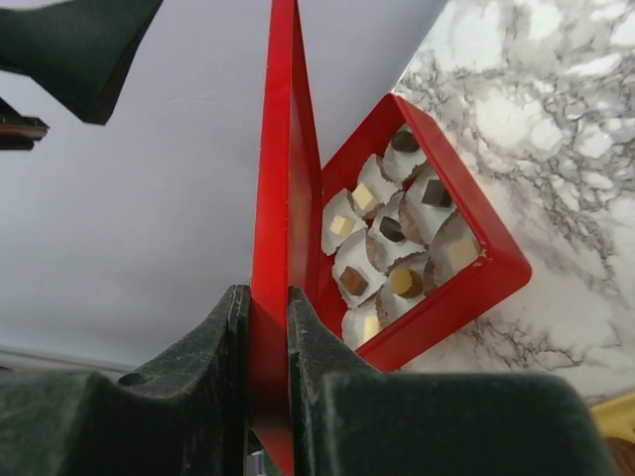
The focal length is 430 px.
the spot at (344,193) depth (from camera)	57.3 cm
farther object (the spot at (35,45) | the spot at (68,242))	the spot at (68,242)
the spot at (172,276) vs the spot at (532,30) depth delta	25.9 cm
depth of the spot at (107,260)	64.0 cm
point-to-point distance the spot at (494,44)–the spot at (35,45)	43.3 cm
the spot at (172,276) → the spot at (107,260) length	10.4 cm
